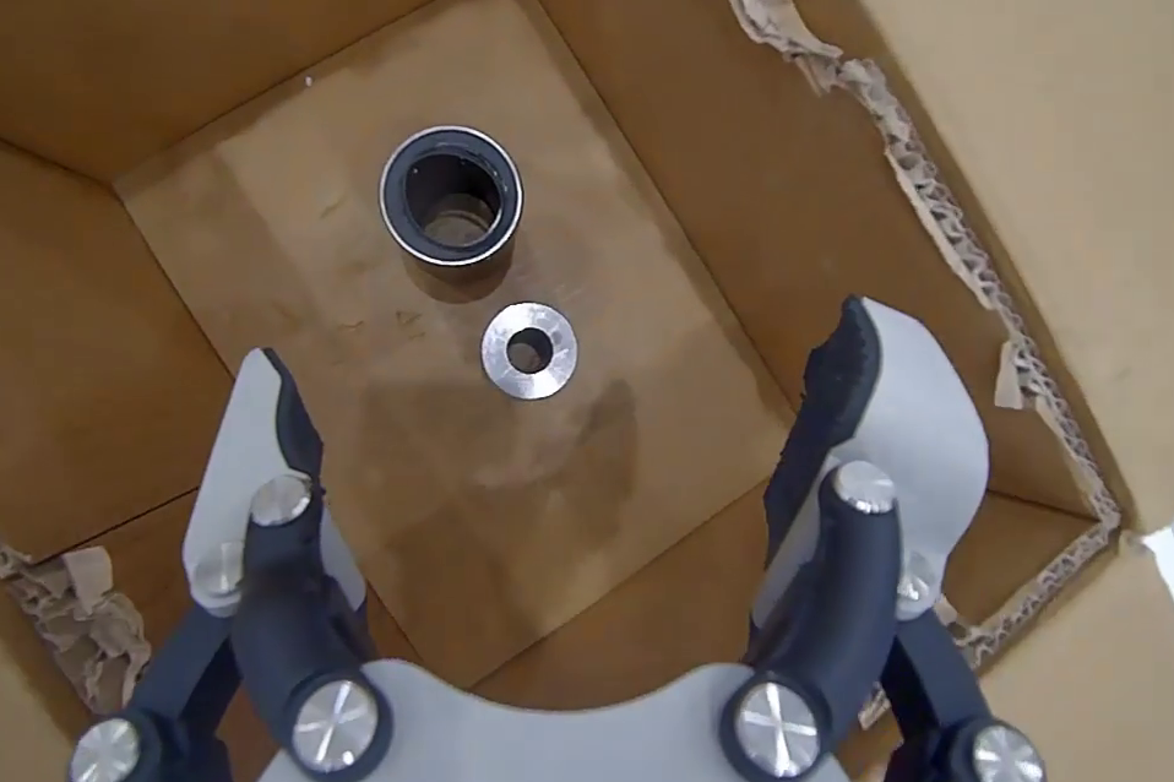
- i wonder if the black cylindrical sleeve is wider than 6.9 centimeters
- no
- Compute the depth of the black cylindrical sleeve in camera coordinates. [cm]
- 24.0 centimeters
